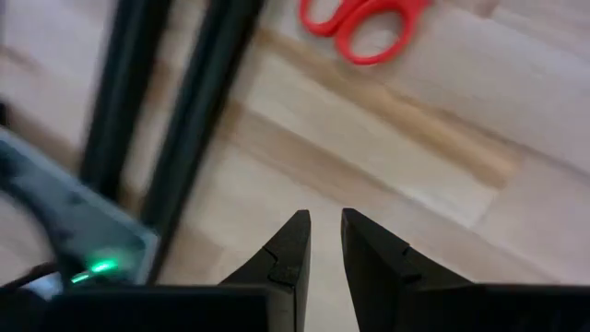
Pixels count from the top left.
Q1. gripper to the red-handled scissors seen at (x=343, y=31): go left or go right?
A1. right

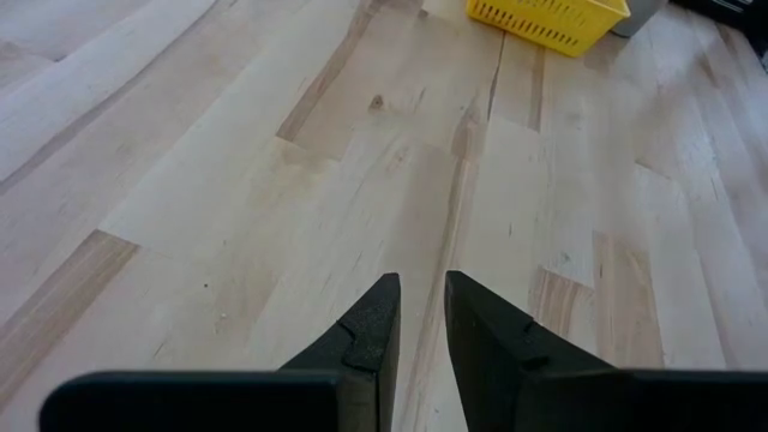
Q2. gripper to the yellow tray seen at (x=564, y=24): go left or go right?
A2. right

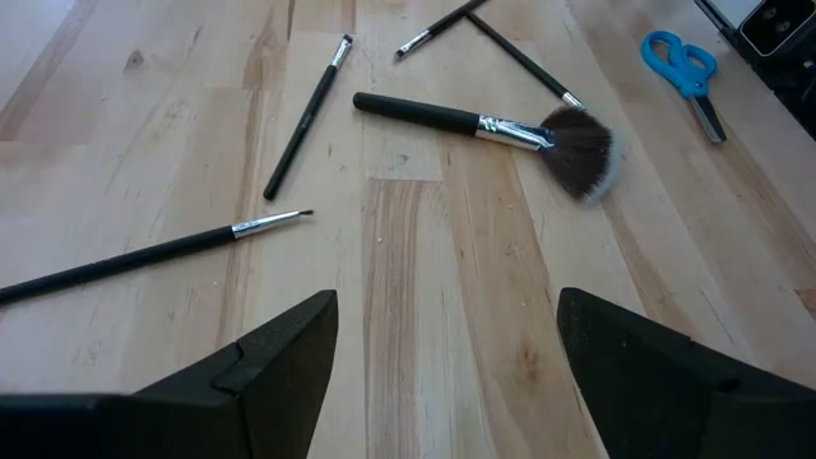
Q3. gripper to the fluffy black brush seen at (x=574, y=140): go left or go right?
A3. right

